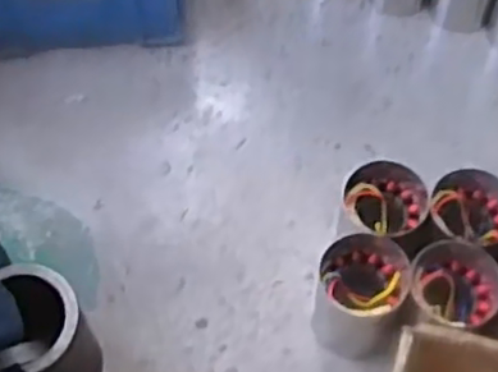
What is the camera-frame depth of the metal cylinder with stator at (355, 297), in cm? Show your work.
Edge pixels: (358, 233), (358, 360)
True size across the view ~ 13.8 cm
Apparent size = 360 - 233 = 127 px
Focal length ~ 820 px
Distance from the camera = focal length * true size / apparent size = 820 * 13.8 / 127 = 89.1 cm
